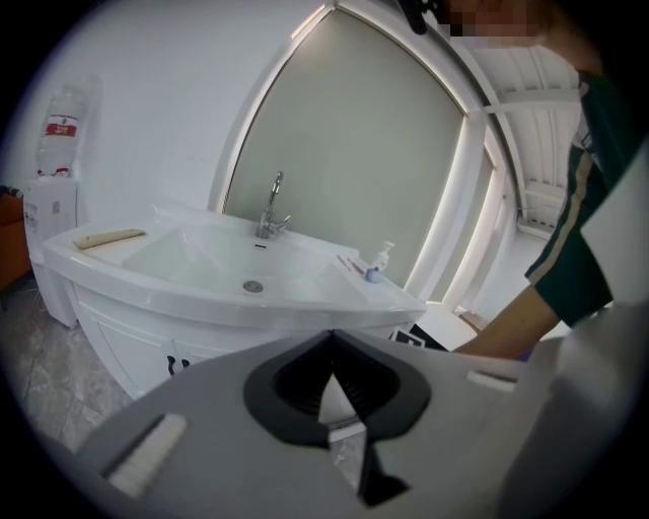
The camera sees the sink located at [203, 274] at a depth of 42.4 centimetres.
Measured from the camera, the farther of the surface at [305, 165] and the surface at [426, 298] is the surface at [426, 298].
From the lens, the surface at [198, 347] is about 21.7 centimetres away.
Seen from the camera, the surface at [436, 174] lies at a depth of 101.9 centimetres.
The surface at [370, 352] appears at a camera distance of 6.9 centimetres.
From the surface at [339, 207] to the sink located at [203, 274] it is 74.4 centimetres.
The surface at [356, 132] sits 72.6 centimetres from the camera.
